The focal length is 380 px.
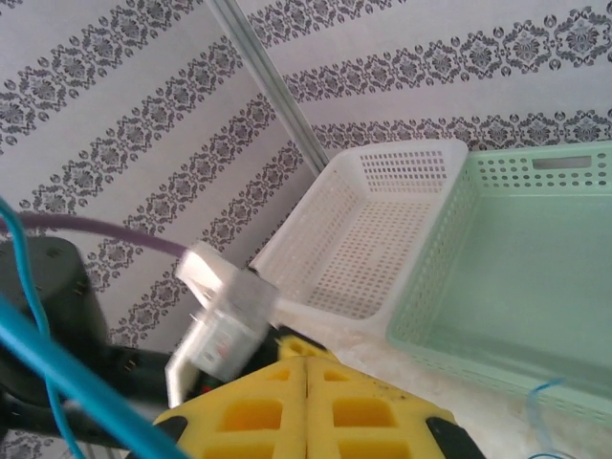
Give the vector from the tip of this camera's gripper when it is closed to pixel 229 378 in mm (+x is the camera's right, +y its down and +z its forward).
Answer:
(-39, 37, 95)

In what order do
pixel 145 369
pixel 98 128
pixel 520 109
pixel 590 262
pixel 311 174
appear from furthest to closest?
1. pixel 311 174
2. pixel 98 128
3. pixel 520 109
4. pixel 590 262
5. pixel 145 369

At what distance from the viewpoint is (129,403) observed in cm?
20.7

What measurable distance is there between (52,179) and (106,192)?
0.085 m

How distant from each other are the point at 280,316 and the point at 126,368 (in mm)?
455

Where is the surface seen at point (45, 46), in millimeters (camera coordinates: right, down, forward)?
(-404, -290, 577)

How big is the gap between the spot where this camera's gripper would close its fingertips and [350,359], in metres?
0.470

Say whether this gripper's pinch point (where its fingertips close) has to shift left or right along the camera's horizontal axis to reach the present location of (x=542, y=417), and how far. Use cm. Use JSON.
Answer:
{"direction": "right", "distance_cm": 24.0}

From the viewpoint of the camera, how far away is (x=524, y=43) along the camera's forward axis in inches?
18.70

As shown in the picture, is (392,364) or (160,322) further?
(160,322)

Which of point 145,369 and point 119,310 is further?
point 119,310

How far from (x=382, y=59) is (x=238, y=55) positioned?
324 millimetres

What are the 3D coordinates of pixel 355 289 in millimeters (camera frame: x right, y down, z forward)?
(80, 91, 613)

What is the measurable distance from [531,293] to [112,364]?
46.8 cm

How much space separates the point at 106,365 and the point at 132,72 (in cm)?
61.2

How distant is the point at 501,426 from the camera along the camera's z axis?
391mm

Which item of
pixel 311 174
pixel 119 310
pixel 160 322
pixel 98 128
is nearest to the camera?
pixel 98 128

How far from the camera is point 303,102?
0.846m

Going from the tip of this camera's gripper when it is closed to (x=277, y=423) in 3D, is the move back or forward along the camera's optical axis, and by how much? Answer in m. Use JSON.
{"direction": "back", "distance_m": 0.025}

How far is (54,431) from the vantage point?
204 millimetres

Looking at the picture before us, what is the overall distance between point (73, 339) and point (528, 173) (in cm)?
58.5

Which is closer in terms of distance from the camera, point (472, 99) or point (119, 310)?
point (472, 99)

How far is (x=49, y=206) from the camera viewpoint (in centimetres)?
61.8

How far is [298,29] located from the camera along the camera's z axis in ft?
2.256

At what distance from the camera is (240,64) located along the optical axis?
2.604ft

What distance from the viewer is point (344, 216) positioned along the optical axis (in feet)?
2.405

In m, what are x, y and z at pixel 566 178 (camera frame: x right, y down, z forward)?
(0.362, -0.077, 0.517)
